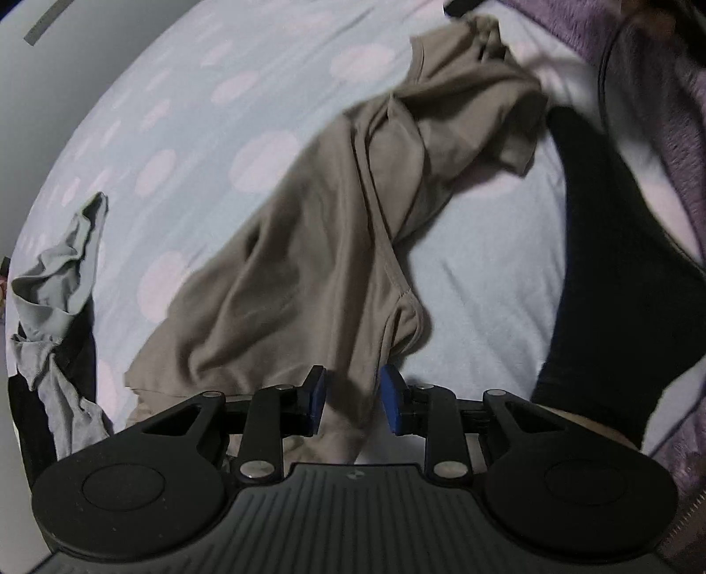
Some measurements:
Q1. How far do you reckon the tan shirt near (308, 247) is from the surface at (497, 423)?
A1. 135 mm.

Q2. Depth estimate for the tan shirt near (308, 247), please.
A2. 179 mm.

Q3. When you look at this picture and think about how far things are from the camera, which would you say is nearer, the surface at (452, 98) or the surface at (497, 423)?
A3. The surface at (497, 423).

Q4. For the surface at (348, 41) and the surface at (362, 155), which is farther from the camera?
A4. The surface at (348, 41).

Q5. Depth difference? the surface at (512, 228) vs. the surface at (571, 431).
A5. 127 mm.

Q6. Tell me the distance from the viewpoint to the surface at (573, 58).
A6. 209 mm.

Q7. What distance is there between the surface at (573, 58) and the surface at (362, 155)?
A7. 267 mm.

